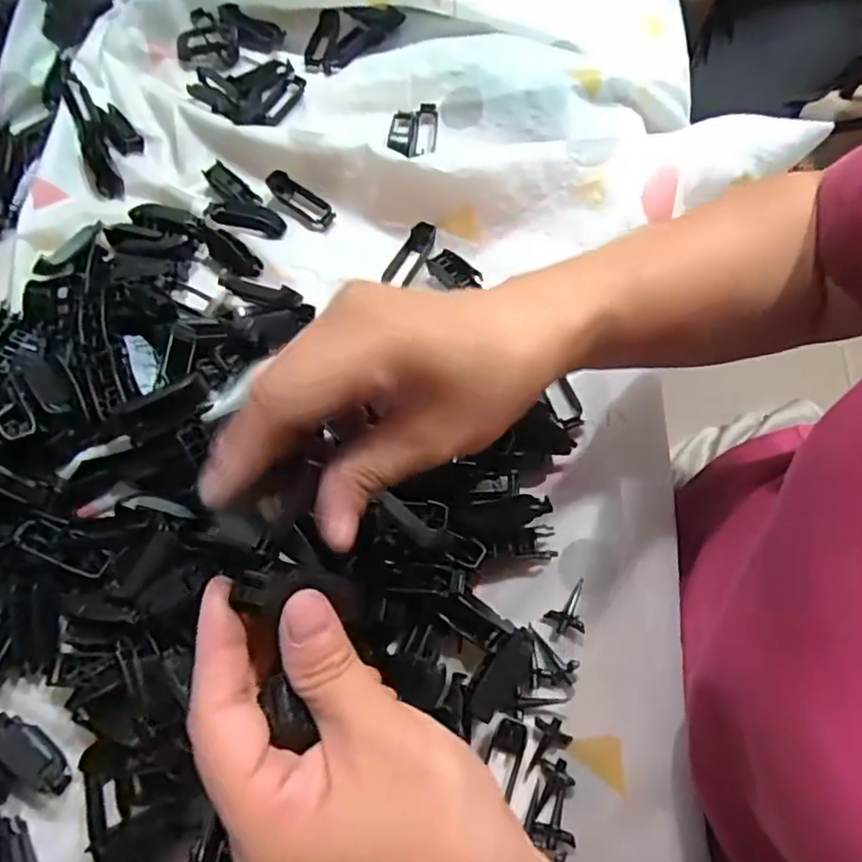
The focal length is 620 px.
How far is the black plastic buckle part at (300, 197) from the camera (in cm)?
45.2
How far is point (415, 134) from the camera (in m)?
0.465
